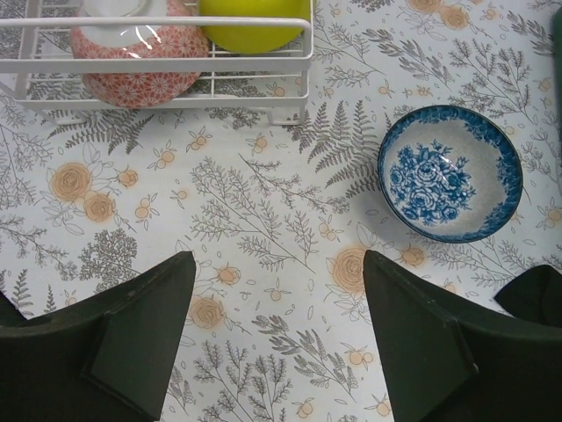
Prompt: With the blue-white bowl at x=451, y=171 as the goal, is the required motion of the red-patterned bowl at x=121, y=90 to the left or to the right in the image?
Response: Right.

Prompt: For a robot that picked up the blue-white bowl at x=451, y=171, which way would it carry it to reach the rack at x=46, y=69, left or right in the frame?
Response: Left.

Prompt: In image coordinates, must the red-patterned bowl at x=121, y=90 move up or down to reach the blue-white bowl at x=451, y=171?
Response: Down.

